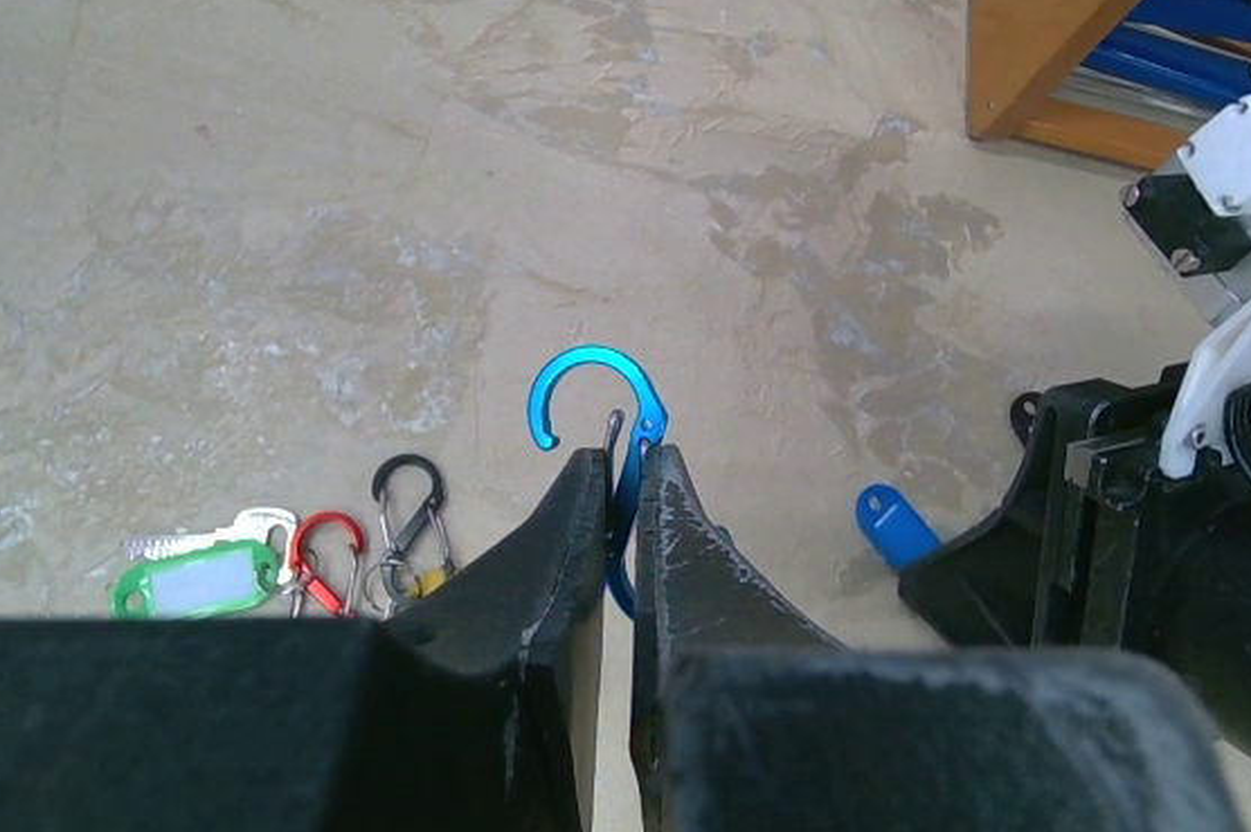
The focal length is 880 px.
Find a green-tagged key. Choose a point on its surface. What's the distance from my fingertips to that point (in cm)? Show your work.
Where the fingertips would meet: at (628, 467), depth ≈ 14.8 cm
Green-tagged key: at (219, 581), depth ≈ 27.3 cm
Ahead = object depth - fingertip depth = 27.3 - 14.8 = 12.5 cm
Right of the fingertips ≈ -13.6 cm
Down from the fingertips ≈ 5.7 cm
Total distance = √(ahead² + right² + down²) = √(12.5² + (-13.6)² + 5.7²) = 19.3 cm
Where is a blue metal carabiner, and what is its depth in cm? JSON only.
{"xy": [538, 401], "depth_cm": 15.0}
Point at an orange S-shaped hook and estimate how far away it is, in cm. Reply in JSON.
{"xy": [309, 581], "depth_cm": 27.7}
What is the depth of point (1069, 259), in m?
0.372
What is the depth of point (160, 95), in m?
0.329
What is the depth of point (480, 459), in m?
0.303
